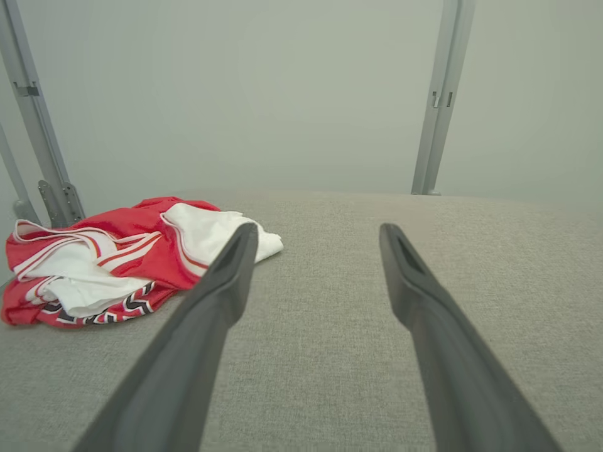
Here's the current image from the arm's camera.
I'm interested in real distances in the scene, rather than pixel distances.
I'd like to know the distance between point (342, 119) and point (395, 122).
132 millimetres
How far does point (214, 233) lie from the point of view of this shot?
327 millimetres
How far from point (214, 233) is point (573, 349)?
338 millimetres
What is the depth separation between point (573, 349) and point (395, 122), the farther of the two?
514 millimetres
